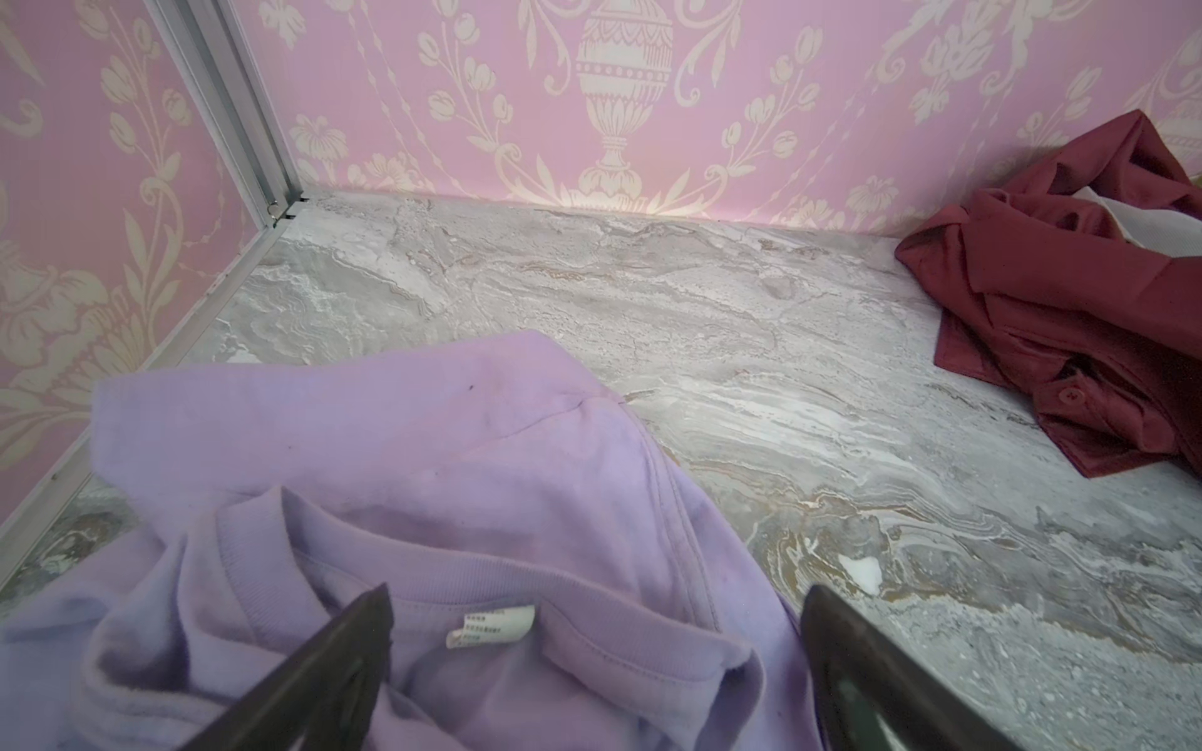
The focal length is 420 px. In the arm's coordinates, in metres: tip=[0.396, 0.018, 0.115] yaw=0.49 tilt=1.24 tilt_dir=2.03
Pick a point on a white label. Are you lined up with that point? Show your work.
White label: at (493, 626)
Going straight down, the gripper lands at: (571, 676)
Gap right in the image ≈ -0.027 m
Gap up in the image ≈ 0.012 m
Image right, in the arm's axes = (cos(yaw), sin(yaw)) = (cos(0.49), sin(0.49)) = (0.882, 0.471)
Image up, in the arm's axes = (-sin(yaw), cos(yaw)) = (-0.471, 0.882)
Move = gap right × image right + gap up × image up = -0.027 × (0.882, 0.471) + 0.012 × (-0.471, 0.882) = (-0.029, -0.002) m
Target = tip + move = (0.396, 0.018) + (-0.029, -0.002) = (0.367, 0.016) m
Length of the move = √((-0.029)² + (-0.002)²) = 0.029 m
Lined up (within 0.02 m)? 0.029 ≥ 0.02, so no
